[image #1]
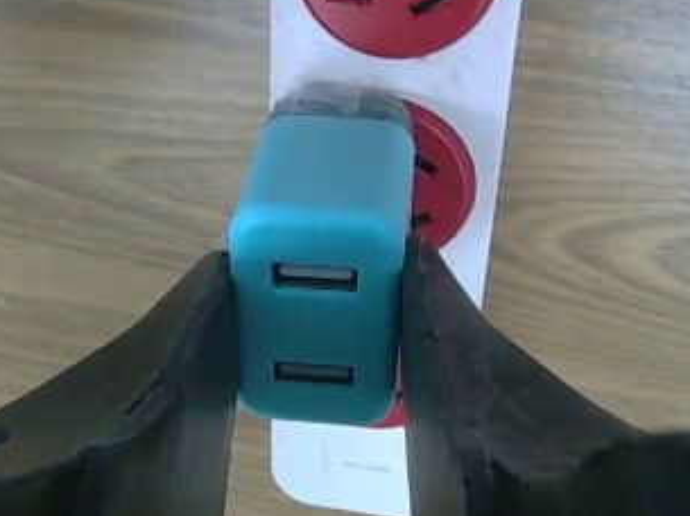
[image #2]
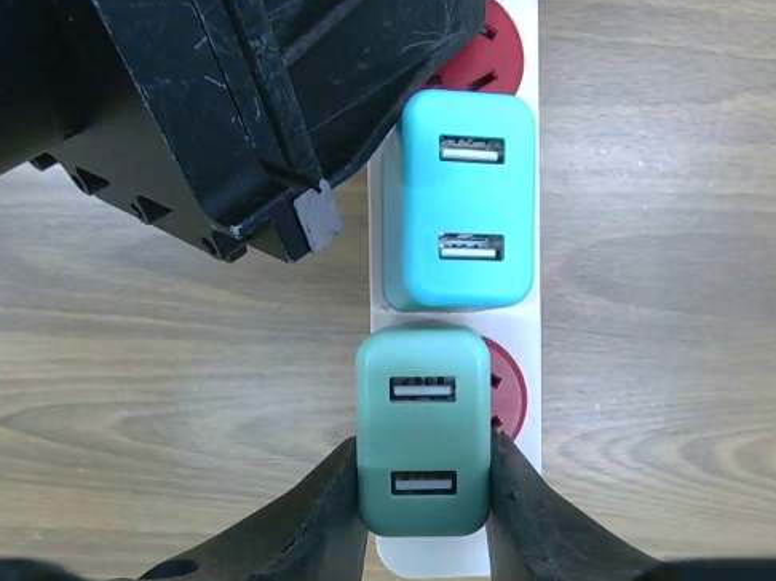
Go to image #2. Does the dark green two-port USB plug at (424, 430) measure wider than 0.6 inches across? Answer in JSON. {"result": true}
